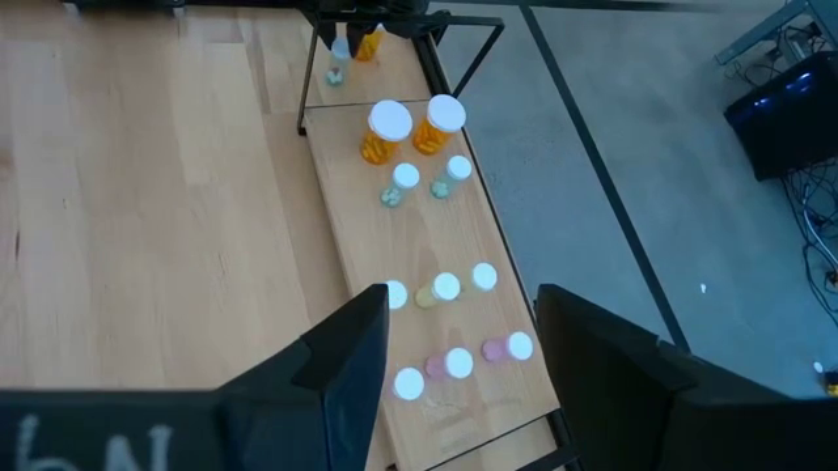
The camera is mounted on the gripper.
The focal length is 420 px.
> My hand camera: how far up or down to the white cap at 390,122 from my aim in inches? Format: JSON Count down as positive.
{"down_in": -0.3}
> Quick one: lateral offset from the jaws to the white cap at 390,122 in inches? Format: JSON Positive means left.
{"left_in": 1.4}
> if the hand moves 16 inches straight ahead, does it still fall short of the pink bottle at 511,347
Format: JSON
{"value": false}
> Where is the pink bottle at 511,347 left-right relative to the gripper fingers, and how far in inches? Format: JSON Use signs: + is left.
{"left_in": -3.2}
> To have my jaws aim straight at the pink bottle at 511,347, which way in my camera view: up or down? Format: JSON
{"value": "down"}
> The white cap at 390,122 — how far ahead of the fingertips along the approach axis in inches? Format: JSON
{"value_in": 14.0}
